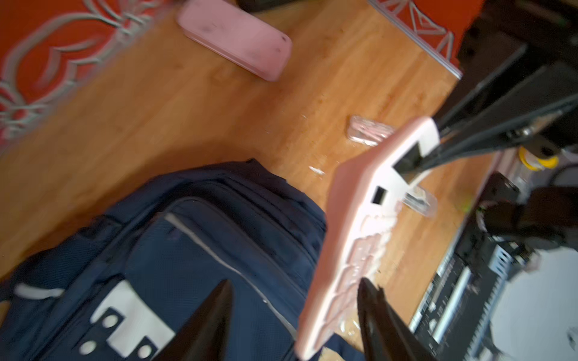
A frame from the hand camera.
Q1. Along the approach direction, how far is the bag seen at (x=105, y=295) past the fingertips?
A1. Something like 118 millimeters.

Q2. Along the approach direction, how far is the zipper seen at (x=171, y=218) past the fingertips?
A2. Something like 154 millimeters.

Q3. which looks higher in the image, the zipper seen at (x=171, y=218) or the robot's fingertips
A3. In the image, the zipper seen at (x=171, y=218) appears higher than the robot's fingertips.

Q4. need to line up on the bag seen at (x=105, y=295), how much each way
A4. It needs 251 millimeters left and 172 millimeters down.

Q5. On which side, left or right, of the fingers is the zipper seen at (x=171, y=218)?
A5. Left, I think.

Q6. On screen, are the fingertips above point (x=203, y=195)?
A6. No.

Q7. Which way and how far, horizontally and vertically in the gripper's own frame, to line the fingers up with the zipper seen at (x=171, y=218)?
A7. The gripper should go 157 millimeters left and 81 millimeters down.

